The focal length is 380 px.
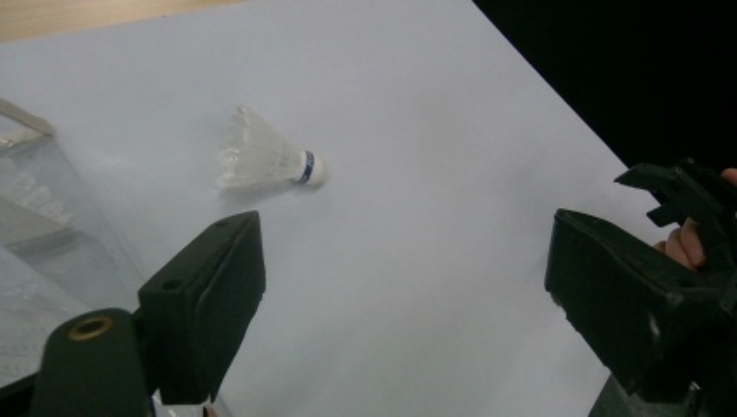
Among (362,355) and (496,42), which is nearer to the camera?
(362,355)

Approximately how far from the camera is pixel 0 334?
206 millimetres

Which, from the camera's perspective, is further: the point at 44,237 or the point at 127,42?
the point at 127,42

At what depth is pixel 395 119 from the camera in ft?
1.26

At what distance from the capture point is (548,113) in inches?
18.95

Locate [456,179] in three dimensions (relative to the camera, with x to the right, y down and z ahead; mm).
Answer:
(88, -29, 379)

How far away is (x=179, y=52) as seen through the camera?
0.32 m

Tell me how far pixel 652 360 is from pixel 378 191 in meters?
0.28

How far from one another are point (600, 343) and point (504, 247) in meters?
0.30

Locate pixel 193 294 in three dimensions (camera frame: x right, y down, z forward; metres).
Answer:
(-0.031, 0.015, 0.066)

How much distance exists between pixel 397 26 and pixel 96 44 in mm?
304

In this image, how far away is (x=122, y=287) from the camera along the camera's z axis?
23.5 cm

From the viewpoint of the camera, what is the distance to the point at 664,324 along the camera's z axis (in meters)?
0.06

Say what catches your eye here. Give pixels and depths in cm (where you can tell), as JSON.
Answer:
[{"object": "clear plastic bag", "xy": [35, 216]}, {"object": "white feathered shuttlecock", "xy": [265, 160], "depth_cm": 26.6}]

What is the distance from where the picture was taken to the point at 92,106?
0.28m

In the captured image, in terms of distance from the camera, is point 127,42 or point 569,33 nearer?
point 127,42

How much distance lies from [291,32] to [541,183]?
12.34 inches

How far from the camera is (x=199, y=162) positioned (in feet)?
0.95
